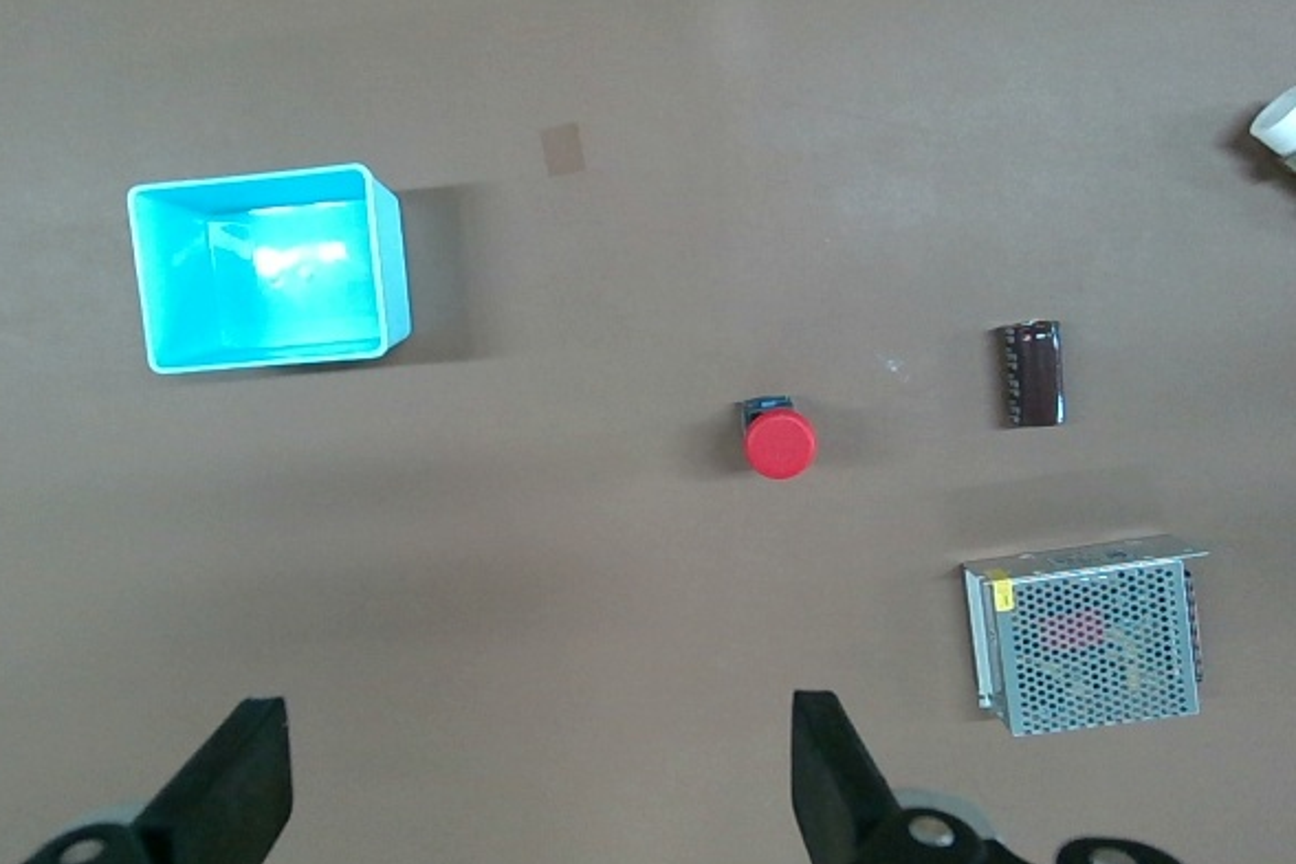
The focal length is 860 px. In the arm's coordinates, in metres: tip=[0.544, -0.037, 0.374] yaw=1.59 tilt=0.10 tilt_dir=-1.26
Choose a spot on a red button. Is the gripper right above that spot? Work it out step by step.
Red button: pixel (780, 438)
Going straight down, the gripper lands at: (639, 418)
Offset right in the image ≈ 0.080 m
Offset up in the image ≈ -0.001 m
Image right, in the arm's axes = (cos(yaw), sin(yaw)) = (cos(1.59), sin(1.59)) = (-0.019, 1.000)
Image up, in the arm's axes = (-sin(yaw), cos(yaw)) = (-1.000, -0.019)
Move = offset right * image right + offset up * image up = 0.080 * (-0.019, 1.000) + (-0.001) * (-1.000, -0.019) = (-0.001, 0.080) m
Target = tip + move = (0.544, -0.037) + (-0.001, 0.080) = (0.543, 0.043) m
Distance to move = sqrt((-0.001)^2 + 0.080^2) = 0.080 m
Lined up (within 0.02 m)? 0.080 >= 0.02, so no
